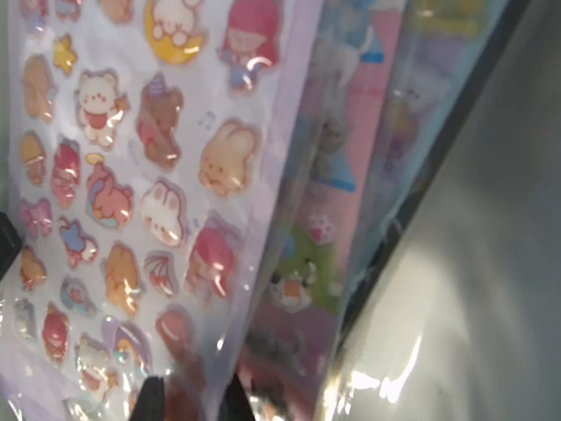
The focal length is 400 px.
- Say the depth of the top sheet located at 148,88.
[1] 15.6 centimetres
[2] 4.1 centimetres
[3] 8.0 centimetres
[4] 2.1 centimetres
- 3
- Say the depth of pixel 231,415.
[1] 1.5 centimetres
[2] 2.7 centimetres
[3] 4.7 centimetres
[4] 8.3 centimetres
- 4
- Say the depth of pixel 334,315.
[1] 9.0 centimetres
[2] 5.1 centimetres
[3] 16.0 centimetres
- 1
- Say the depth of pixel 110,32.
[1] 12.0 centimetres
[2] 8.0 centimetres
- 2
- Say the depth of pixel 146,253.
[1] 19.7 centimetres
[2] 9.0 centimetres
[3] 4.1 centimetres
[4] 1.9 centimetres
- 2
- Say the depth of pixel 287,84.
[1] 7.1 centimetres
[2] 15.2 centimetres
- 1
